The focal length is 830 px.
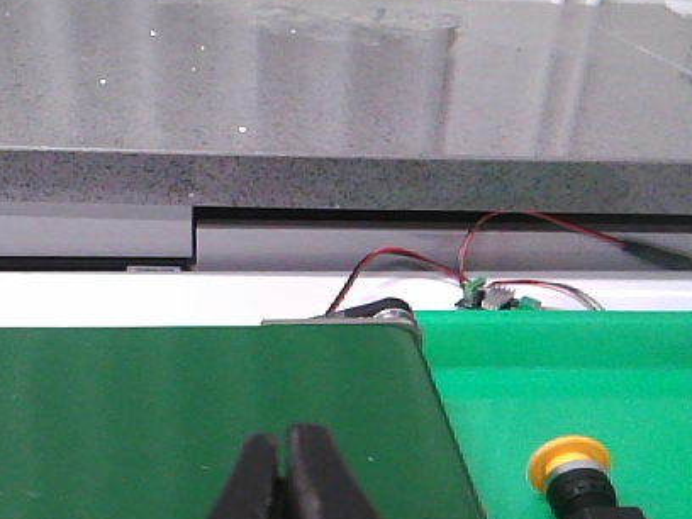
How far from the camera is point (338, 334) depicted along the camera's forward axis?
14.90 inches

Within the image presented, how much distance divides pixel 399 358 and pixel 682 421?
16.5 centimetres

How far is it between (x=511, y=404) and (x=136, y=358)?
0.656 feet

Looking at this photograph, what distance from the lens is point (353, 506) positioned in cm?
9.0

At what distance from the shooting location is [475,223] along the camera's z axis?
536mm

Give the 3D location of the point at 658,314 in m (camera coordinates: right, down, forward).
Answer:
(0.169, 0.030, 0.464)

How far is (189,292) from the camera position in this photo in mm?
512

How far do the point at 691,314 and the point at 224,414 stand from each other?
27.3 centimetres

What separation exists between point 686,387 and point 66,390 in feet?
1.051

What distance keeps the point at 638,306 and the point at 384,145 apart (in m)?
0.184

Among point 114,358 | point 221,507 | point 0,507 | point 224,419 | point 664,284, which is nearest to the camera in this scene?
point 221,507

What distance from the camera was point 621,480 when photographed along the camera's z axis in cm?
39.6

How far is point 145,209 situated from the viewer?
0.517 metres

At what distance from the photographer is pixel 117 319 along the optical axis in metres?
0.482

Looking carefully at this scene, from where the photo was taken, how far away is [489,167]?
0.503 m

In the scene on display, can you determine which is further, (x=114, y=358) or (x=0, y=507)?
(x=114, y=358)

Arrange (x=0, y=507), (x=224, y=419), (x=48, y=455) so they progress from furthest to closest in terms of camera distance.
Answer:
1. (x=224, y=419)
2. (x=48, y=455)
3. (x=0, y=507)

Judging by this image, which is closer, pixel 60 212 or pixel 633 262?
pixel 60 212

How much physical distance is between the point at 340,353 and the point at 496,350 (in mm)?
121

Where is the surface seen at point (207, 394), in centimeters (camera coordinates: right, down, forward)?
(-5.7, 5.6, 34.0)

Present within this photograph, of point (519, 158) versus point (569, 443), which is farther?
point (519, 158)

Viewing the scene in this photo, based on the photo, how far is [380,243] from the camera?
0.537 metres

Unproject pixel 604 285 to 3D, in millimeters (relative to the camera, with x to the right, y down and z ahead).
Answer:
(165, 17, 546)
